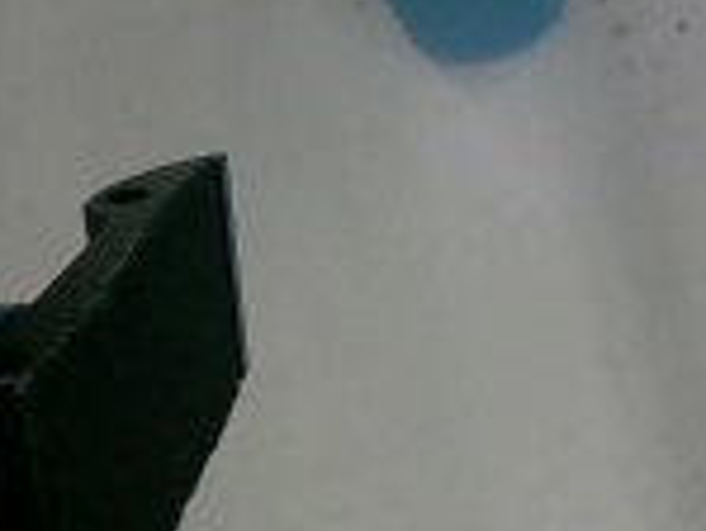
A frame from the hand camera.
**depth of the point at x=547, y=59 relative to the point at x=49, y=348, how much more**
About 18.2 centimeters

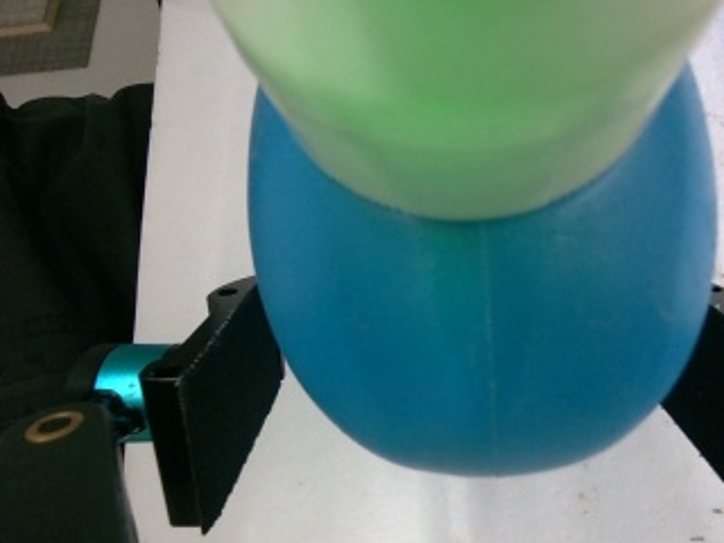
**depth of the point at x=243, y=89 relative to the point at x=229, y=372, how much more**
About 19.2 centimeters

